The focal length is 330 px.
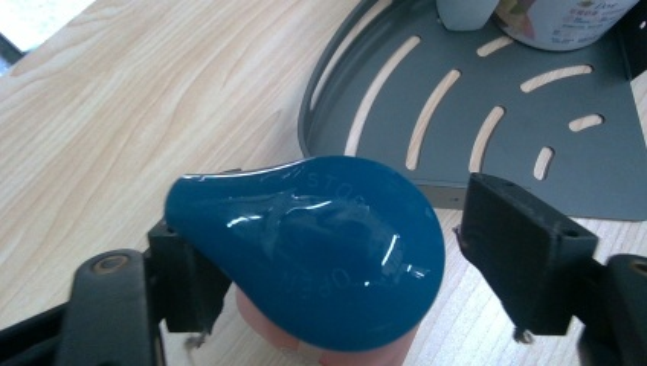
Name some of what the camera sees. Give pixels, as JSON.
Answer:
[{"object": "glossy blue teardrop-shaped flip cap", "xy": [313, 235]}]

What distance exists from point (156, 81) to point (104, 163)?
0.230 feet

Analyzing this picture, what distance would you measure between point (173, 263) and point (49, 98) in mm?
250

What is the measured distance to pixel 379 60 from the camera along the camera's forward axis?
0.243m

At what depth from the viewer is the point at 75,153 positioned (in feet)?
0.741

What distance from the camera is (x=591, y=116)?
0.224 m

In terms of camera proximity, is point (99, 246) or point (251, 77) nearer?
point (99, 246)

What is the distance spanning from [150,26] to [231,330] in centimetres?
23.6

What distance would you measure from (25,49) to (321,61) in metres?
1.254

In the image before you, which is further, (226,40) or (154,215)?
(226,40)

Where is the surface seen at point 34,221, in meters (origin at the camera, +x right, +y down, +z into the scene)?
(-0.185, 0.025, 0.210)

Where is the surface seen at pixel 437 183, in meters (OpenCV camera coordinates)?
(0.069, 0.000, 0.201)

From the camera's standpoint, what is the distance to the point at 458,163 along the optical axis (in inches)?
8.51

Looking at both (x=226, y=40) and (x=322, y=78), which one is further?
(x=226, y=40)

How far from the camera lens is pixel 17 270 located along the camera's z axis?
0.658 feet

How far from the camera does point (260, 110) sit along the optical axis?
23.3 centimetres

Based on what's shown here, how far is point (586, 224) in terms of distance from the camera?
0.658ft

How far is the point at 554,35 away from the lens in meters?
0.226
